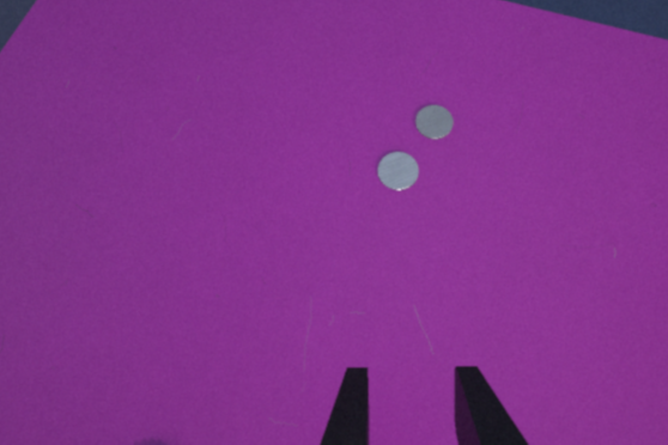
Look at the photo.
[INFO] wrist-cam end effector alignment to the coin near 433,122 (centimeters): right by 3.3 / up by 3.1
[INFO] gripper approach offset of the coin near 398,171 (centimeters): 25.2
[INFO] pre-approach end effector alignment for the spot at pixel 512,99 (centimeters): right by 8.6 / up by 4.5
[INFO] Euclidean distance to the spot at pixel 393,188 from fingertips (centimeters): 24.6
